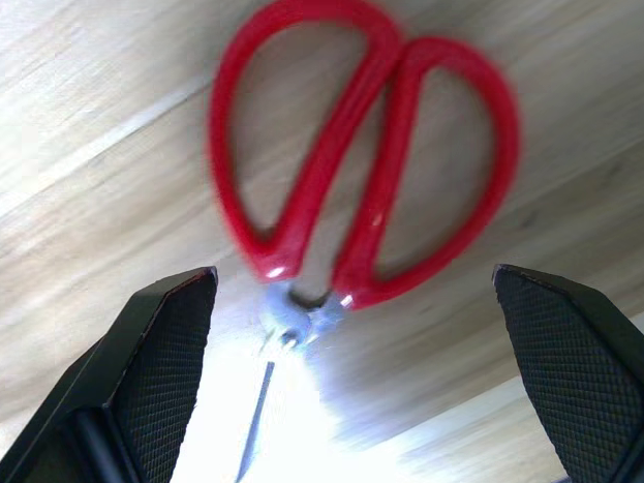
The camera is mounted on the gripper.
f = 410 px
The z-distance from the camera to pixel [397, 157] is 0.12 metres.
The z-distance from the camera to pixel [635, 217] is 0.13 metres.
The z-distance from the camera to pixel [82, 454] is 0.06 metres.
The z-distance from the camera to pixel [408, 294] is 0.14 metres.
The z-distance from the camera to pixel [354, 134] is 0.12 metres.
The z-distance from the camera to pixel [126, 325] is 0.07 metres.
